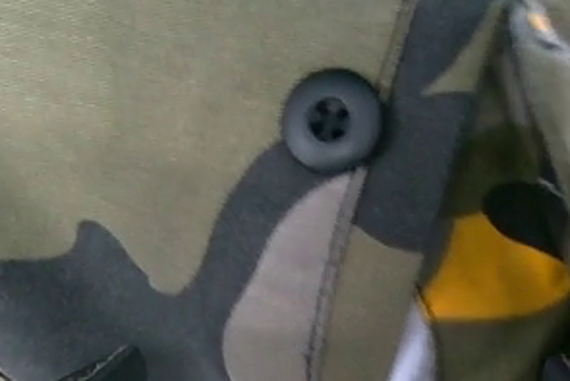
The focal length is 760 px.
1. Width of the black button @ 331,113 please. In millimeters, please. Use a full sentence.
The black button @ 331,113 has a width of 19mm.
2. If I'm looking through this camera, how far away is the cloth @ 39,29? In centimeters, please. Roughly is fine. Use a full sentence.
The estimated depth of the cloth @ 39,29 from the camera is 15cm.
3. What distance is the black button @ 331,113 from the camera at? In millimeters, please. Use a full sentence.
The estimated depth of the black button @ 331,113 from the camera is 142mm.
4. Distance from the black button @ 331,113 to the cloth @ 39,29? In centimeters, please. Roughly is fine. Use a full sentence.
Measured point to point, the cloth @ 39,29 and the black button @ 331,113 are 6cm apart.
